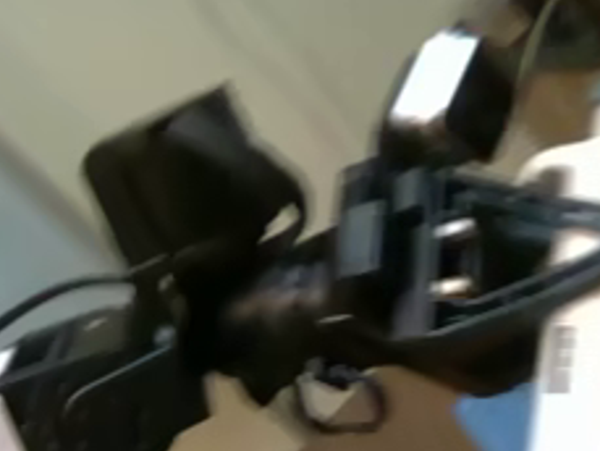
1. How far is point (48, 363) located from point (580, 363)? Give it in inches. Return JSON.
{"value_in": 8.3}
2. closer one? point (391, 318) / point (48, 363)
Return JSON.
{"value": "point (391, 318)"}
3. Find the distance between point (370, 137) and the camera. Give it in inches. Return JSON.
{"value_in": 69.4}
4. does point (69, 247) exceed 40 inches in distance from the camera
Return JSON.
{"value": true}
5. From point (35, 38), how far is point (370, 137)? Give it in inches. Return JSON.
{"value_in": 26.0}
